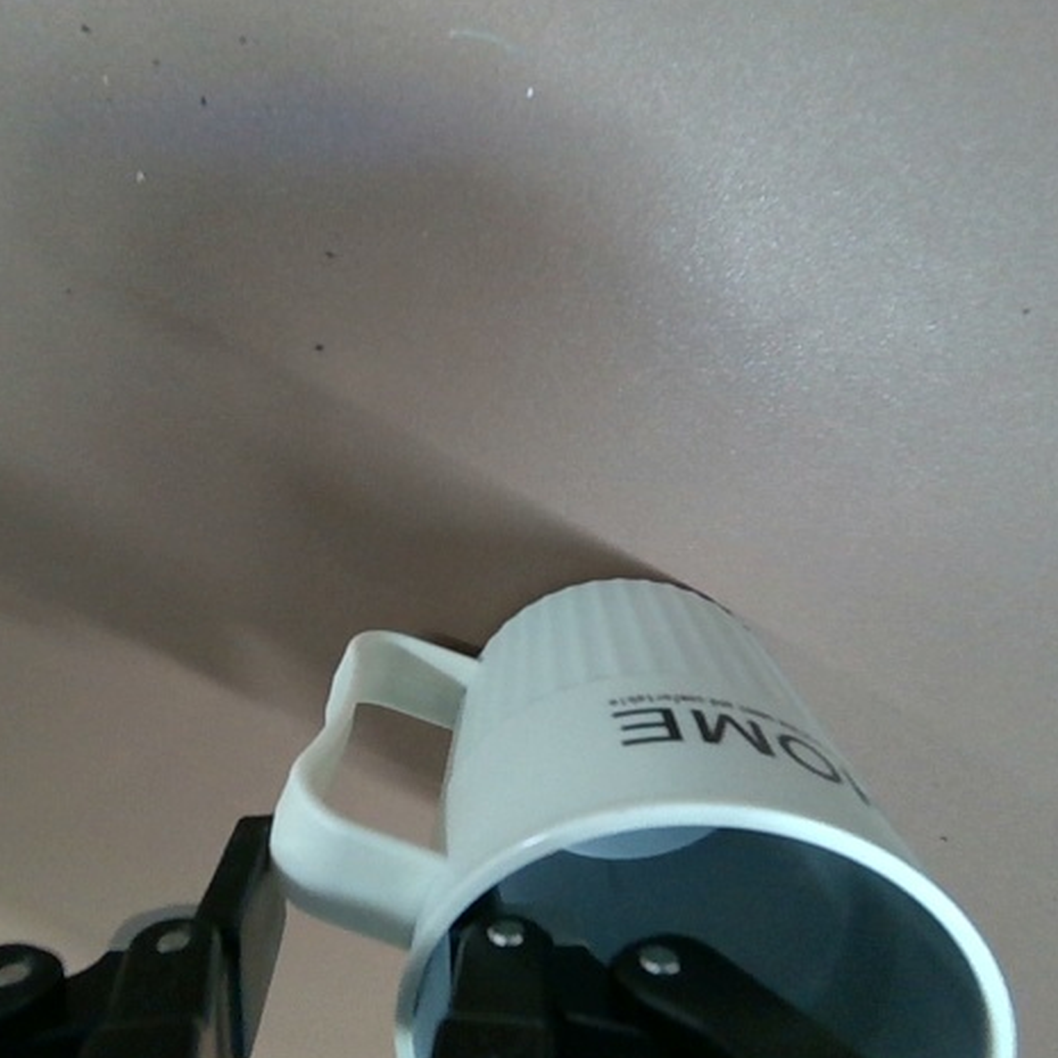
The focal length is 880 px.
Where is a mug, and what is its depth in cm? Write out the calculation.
Position in the image: (640, 788)
Edge pixels: (274, 831), (893, 831)
Apparent size = 893 - 274 = 619 px
Actual size ≈ 8.9 cm
Depth = focal length · actual size / apparent size = 880 · 8.9 / 619 = 12.7 cm
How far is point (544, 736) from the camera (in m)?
0.142
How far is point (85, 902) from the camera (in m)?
0.256
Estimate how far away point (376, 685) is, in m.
0.203
